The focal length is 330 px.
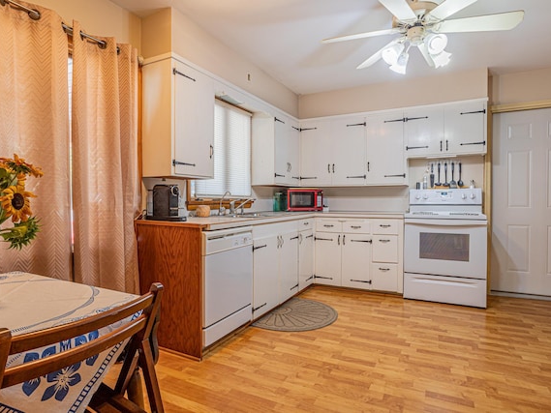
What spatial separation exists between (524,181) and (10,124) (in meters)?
4.67

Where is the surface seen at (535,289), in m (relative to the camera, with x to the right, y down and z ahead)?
(2.92, 0.94, 3.71)

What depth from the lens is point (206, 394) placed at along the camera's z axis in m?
1.86

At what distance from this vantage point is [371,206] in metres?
4.38

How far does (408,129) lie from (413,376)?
2.82 metres

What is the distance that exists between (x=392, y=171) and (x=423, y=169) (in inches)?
17.7

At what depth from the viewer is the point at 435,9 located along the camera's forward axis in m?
2.06

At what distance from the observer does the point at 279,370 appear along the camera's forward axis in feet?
6.89

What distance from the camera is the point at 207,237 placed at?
221 centimetres

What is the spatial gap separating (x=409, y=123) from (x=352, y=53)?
3.77 feet

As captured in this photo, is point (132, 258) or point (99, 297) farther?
point (132, 258)

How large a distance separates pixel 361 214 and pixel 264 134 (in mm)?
1470

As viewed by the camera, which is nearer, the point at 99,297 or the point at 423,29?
the point at 99,297

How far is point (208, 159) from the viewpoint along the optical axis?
9.27 ft

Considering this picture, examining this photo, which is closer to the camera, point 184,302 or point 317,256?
point 184,302

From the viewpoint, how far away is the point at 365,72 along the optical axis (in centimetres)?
378

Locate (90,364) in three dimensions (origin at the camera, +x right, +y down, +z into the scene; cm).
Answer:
(-49, 42, 88)

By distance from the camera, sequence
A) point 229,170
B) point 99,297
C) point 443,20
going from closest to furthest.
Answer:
point 99,297 → point 443,20 → point 229,170

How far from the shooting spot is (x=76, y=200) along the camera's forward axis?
205 centimetres

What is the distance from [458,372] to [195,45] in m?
3.07

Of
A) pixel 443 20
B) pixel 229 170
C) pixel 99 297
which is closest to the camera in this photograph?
pixel 99 297

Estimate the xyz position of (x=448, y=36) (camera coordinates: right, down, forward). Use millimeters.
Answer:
(1563, -1537, 2971)

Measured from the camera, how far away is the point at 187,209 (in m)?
2.96
